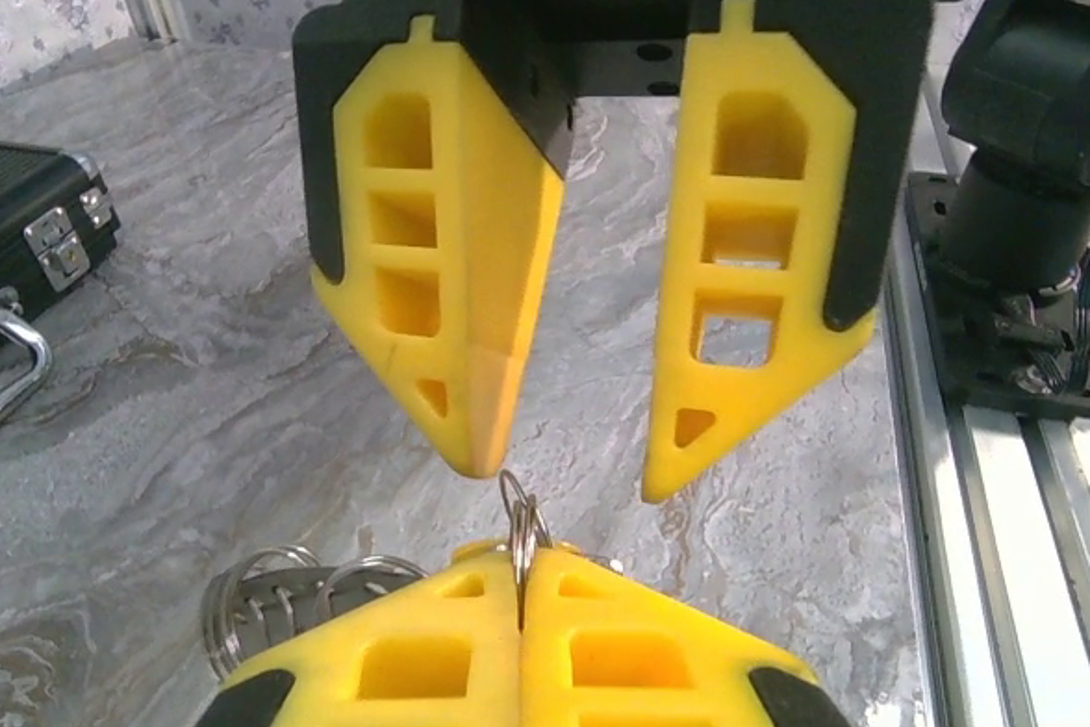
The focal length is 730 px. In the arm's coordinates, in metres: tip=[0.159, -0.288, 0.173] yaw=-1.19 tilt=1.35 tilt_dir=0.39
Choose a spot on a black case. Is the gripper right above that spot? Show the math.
Black case: pixel (0, 217)
Where the gripper would land: below the picture
Offset right in the picture ≈ -0.258 m
Offset up in the picture ≈ 0.259 m
Picture right, in the arm's axes = (cos(yaw), sin(yaw)) = (cos(-1.19), sin(-1.19)) = (0.372, -0.928)
Picture up, in the arm's axes = (-sin(yaw), cos(yaw)) = (0.928, 0.372)
Move = offset right * picture right + offset up * picture up = -0.258 * (0.372, -0.928) + 0.259 * (0.928, 0.372) = (0.144, 0.336) m
Goal = tip + move = (0.159, -0.288) + (0.144, 0.336) = (0.303, 0.048) m
Length of the move = sqrt(0.144^2 + 0.336^2) = 0.366 m
Lined up (within 0.02 m)? 0.366 >= 0.02, so no
